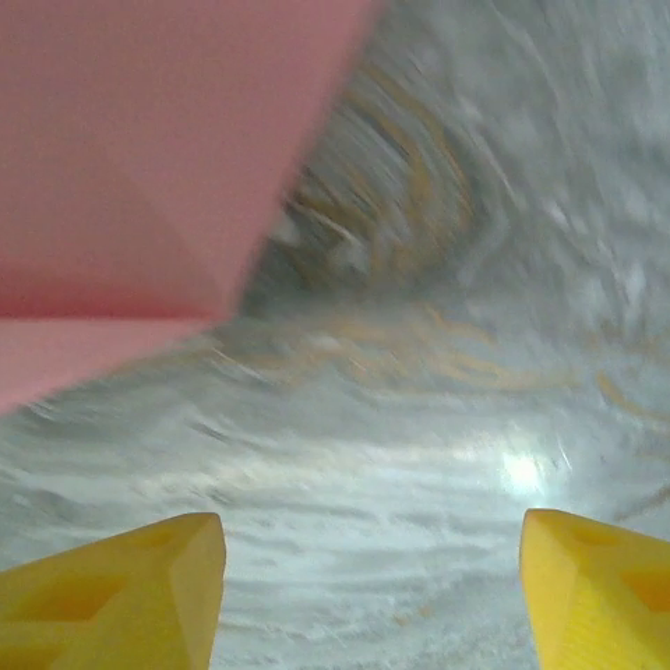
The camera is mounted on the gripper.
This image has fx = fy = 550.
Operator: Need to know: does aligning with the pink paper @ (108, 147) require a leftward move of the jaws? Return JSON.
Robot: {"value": true}
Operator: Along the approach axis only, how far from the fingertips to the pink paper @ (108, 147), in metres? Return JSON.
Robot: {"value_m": 0.052}
